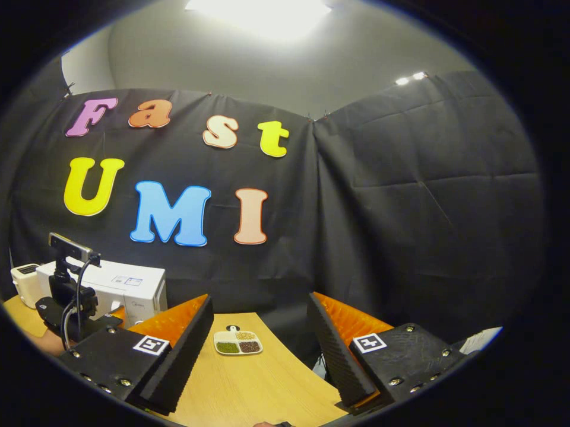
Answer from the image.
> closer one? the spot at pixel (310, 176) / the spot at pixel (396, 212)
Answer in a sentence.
Of the spot at pixel (310, 176) and the spot at pixel (396, 212), the lower depth value goes to the spot at pixel (396, 212).
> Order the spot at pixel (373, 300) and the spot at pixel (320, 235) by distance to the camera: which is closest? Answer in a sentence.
In this photo, of the spot at pixel (373, 300) and the spot at pixel (320, 235), the one closer to the camera is the spot at pixel (373, 300).
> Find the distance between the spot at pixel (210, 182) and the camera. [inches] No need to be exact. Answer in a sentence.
The spot at pixel (210, 182) appears at a camera distance of 33 inches.
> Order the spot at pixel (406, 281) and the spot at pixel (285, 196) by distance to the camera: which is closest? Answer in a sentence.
When the spot at pixel (406, 281) and the spot at pixel (285, 196) are compared by distance to the camera, the closer is the spot at pixel (406, 281).
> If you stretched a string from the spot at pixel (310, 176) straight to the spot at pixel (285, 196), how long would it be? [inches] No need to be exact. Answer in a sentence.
distance from the spot at pixel (310, 176) to the spot at pixel (285, 196) is roughly 9 inches
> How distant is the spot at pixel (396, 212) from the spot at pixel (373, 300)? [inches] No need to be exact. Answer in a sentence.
Taking depth into account, the spot at pixel (373, 300) and the spot at pixel (396, 212) are 19 inches apart.
